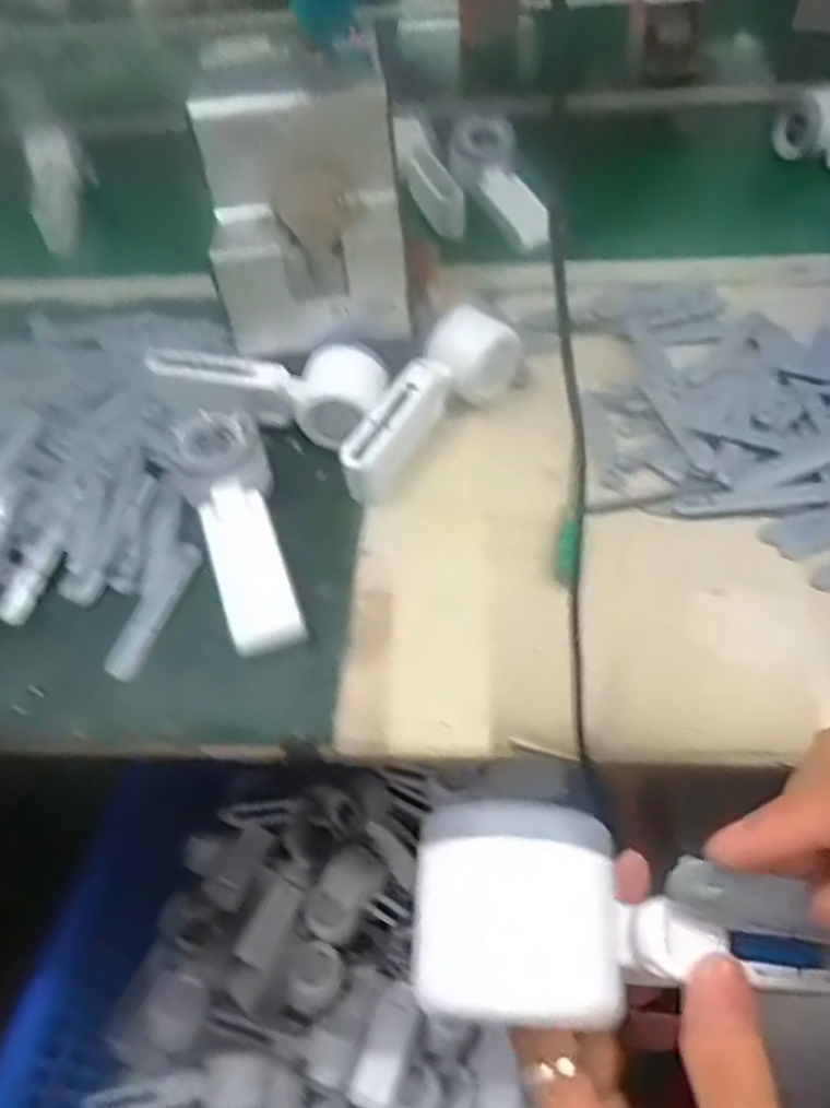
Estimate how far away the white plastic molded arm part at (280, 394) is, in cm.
54.7
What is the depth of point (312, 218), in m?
0.463
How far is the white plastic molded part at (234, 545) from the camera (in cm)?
46.9
